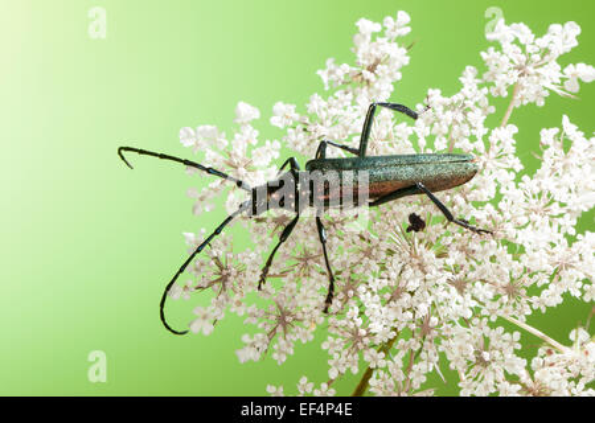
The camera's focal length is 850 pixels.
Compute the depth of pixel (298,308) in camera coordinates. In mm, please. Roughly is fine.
~104 mm
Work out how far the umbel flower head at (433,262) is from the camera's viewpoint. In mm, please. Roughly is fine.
~100 mm
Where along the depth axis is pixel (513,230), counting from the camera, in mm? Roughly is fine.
~101 mm
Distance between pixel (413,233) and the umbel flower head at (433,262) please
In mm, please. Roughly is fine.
~5 mm
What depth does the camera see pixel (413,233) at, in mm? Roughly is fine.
~102 mm
